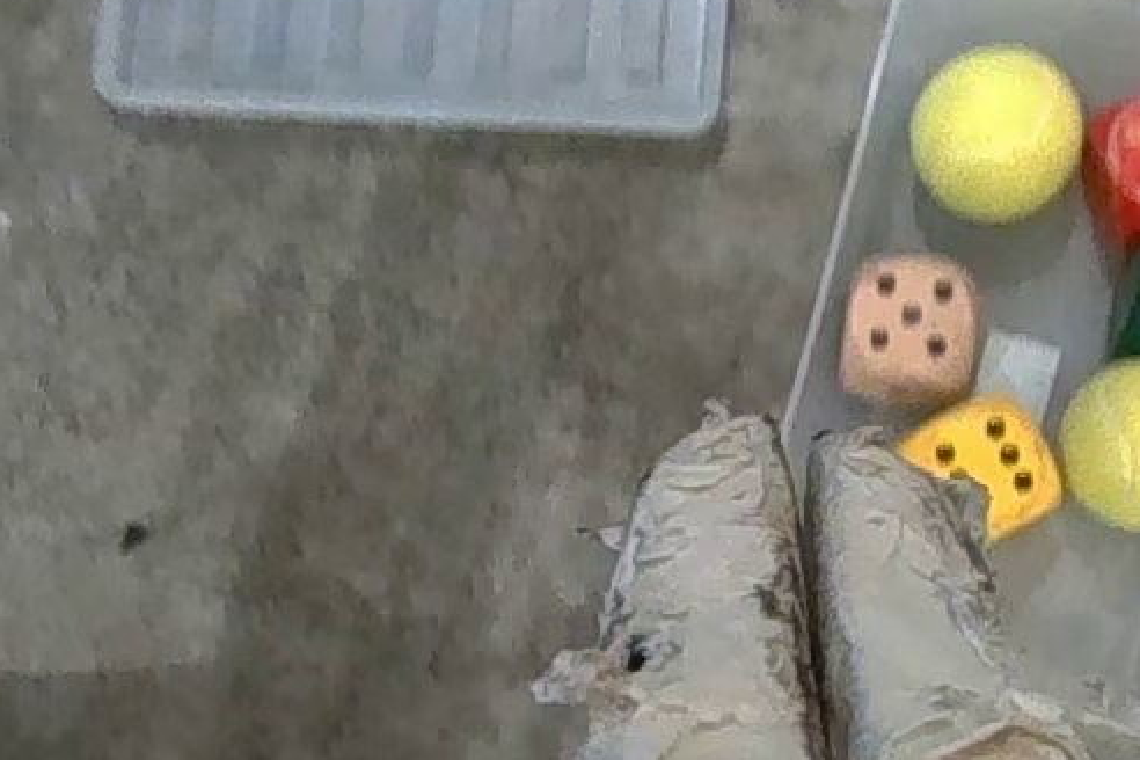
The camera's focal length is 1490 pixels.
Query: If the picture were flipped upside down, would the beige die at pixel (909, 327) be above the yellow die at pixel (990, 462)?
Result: no
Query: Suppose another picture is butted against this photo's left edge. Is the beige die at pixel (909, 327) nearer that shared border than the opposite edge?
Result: no
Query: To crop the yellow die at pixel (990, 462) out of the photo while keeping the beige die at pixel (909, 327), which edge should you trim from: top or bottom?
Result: bottom
